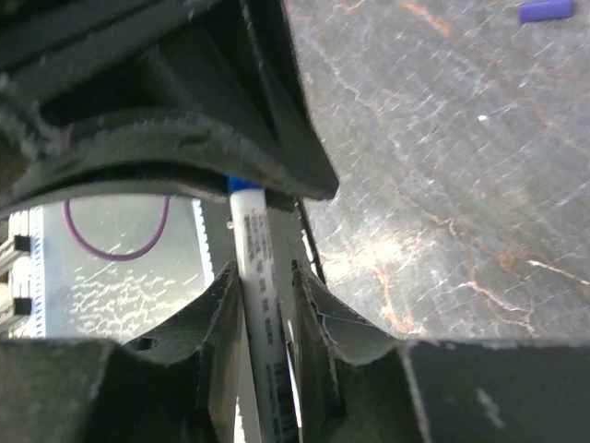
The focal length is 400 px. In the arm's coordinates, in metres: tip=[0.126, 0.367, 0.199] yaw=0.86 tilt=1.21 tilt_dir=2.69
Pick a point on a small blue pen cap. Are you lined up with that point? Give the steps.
Small blue pen cap: pixel (237, 184)
Going straight down, the gripper lands at: (267, 267)
Offset right in the picture ≈ 0.009 m (as if seen from straight overhead; perspective puts the point's pixel left of the landing spot)
Offset up in the picture ≈ 0.023 m
Picture right, in the arm's axes = (cos(yaw), sin(yaw)) = (cos(0.86), sin(0.86)) = (0.652, 0.758)
Picture up, in the arm's axes = (-sin(yaw), cos(yaw)) = (-0.758, 0.652)
Move = offset right × picture right + offset up × picture up = 0.009 × (0.652, 0.758) + 0.023 × (-0.758, 0.652) = (-0.012, 0.022) m
Goal = tip + move = (0.126, 0.367) + (-0.012, 0.022) = (0.114, 0.389) m
Distance to move = √((-0.012)² + 0.022²) = 0.025 m
Lined up (within 0.02 m)? 0.025 ≥ 0.02, so no
